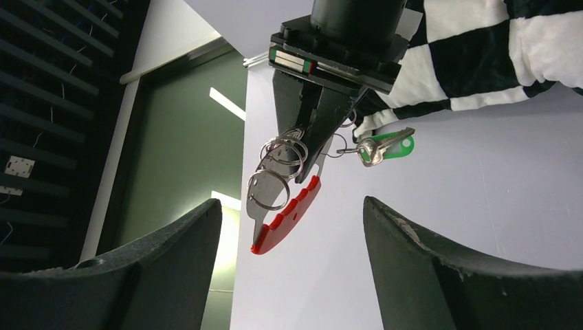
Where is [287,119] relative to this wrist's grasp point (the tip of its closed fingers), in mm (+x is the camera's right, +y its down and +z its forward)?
(-4, -50, 51)

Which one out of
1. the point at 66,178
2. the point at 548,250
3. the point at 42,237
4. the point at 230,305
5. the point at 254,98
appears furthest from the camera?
the point at 66,178

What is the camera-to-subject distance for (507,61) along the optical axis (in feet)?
1.703

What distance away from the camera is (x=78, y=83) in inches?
68.52

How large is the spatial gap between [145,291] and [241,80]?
1250 millimetres

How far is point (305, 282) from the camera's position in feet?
2.649

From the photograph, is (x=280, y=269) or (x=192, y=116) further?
(x=192, y=116)

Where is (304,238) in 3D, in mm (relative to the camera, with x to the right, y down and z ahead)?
(25, 206, 849)

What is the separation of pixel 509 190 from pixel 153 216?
51.21 inches

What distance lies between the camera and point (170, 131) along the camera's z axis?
4.725 feet

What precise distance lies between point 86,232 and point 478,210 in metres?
1.765

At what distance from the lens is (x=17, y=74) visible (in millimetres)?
1561

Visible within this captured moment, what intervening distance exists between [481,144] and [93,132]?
1934mm

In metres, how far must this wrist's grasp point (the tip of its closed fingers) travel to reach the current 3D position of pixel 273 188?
0.033

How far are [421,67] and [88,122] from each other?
186.1cm

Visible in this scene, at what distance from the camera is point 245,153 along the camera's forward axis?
105.2cm

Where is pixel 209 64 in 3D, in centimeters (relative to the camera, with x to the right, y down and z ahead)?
(-41.6, -48.7, 141.9)

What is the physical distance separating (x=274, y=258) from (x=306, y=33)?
79.1 cm

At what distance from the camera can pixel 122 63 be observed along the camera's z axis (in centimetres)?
189.1

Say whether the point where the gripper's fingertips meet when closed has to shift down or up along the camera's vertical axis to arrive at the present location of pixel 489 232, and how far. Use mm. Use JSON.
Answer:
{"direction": "down", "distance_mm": 121}

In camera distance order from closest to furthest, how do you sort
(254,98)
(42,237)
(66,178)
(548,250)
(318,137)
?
(318,137) < (548,250) < (254,98) < (42,237) < (66,178)

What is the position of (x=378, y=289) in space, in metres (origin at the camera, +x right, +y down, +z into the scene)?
(0.034, 0.052, 0.124)

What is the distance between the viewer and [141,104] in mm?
1675

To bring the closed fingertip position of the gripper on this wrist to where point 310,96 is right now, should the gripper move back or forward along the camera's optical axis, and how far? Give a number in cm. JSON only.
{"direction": "forward", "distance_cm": 4.3}

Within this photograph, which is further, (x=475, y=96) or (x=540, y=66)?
(x=475, y=96)

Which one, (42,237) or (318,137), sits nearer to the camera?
(318,137)

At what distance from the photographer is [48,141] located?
1.607 meters
